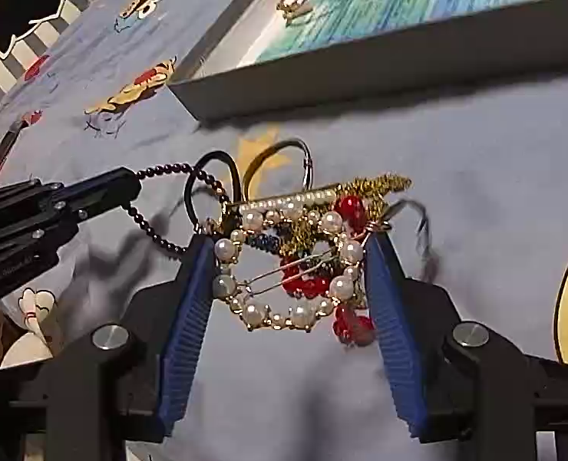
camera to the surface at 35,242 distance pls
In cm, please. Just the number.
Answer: 21.5
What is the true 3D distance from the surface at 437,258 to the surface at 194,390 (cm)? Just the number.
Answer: 12.9
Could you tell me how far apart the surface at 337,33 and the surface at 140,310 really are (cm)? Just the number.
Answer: 24.2
